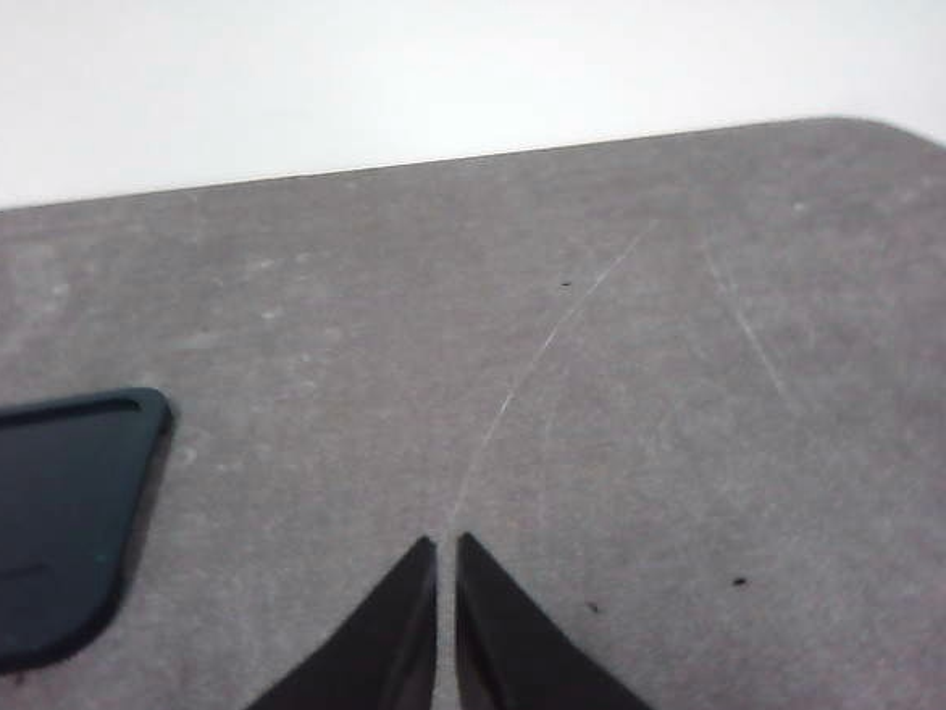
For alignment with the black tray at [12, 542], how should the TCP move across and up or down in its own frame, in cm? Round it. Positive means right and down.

-18, 10

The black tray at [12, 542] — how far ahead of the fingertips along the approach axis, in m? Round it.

0.15

